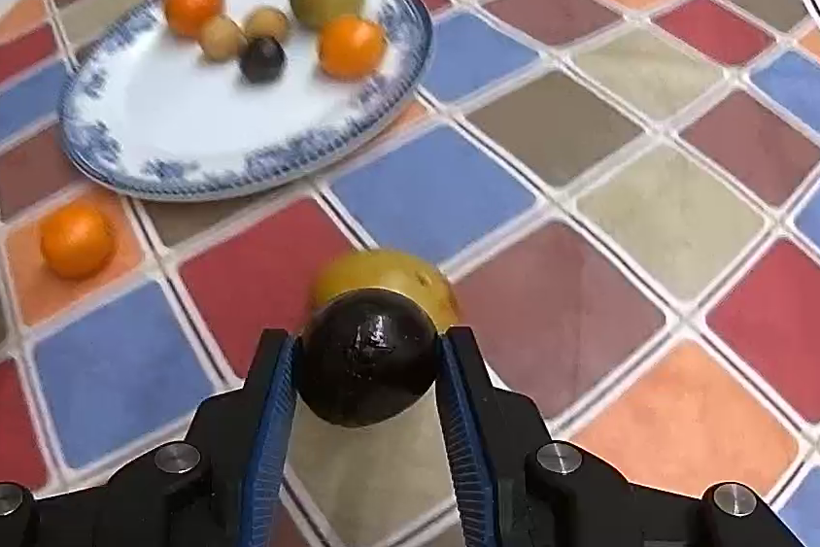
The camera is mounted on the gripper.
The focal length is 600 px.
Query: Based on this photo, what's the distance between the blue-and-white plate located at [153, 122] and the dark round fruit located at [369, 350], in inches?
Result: 9.6 in.
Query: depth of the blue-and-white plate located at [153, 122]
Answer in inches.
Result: 12.2 in.
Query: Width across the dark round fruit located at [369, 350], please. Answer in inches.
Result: 1.1 in.
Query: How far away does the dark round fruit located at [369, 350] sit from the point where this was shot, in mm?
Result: 106 mm.
